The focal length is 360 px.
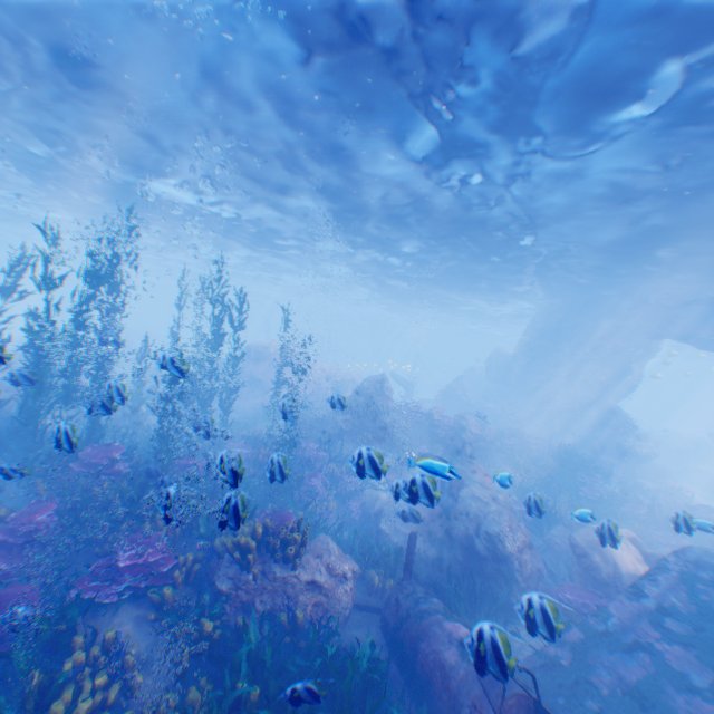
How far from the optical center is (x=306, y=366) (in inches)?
510

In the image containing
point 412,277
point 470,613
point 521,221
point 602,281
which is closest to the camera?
point 470,613

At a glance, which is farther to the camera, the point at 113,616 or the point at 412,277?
the point at 412,277

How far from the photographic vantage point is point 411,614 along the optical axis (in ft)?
22.5

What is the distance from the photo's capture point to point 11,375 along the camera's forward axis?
7887 millimetres

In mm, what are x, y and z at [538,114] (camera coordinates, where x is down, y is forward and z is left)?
(-6446, 9484, -4816)

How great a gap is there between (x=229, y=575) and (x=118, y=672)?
2088 mm

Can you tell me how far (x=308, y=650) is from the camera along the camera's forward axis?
20.1 ft

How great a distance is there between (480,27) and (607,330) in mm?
23774

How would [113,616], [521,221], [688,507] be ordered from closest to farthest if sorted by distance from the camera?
[113,616], [521,221], [688,507]

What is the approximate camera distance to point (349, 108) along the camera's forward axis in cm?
1046

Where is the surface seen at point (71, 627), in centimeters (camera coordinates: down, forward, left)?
(451, 595, 475)

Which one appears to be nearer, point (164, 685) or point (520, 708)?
point (520, 708)

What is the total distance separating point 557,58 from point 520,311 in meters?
32.5

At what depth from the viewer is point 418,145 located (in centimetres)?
1169

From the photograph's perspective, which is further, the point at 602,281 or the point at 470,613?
the point at 602,281

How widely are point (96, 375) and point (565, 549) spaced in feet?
54.4

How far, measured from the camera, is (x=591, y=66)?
25.7 ft

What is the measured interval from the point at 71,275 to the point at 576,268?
319 feet

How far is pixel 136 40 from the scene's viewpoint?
30.1ft

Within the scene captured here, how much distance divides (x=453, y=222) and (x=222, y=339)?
1213 centimetres

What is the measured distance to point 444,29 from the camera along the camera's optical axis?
753 centimetres

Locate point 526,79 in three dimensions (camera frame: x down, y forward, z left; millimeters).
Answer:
(-6564, 8453, -4002)
